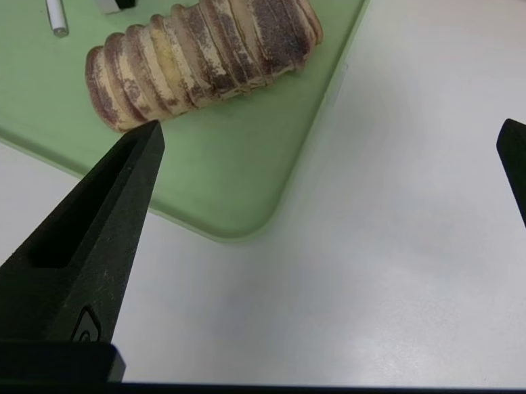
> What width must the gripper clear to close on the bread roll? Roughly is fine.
approx. 60 mm
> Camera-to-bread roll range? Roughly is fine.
approx. 262 mm
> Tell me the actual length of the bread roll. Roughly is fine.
approx. 147 mm
